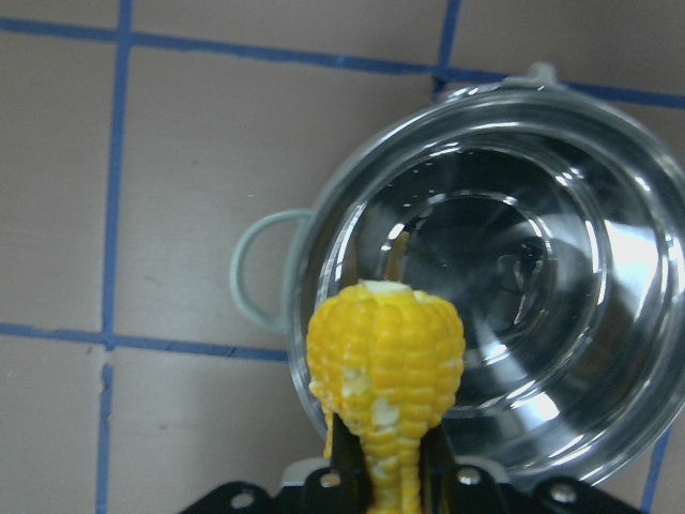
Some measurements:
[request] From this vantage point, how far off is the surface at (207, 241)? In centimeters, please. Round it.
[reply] approx. 37 cm
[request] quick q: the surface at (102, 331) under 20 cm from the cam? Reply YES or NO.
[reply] NO
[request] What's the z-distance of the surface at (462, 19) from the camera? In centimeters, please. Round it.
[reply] approx. 34 cm
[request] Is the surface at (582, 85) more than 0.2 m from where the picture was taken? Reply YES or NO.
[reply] YES
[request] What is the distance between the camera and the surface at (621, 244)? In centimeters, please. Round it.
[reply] approx. 32 cm
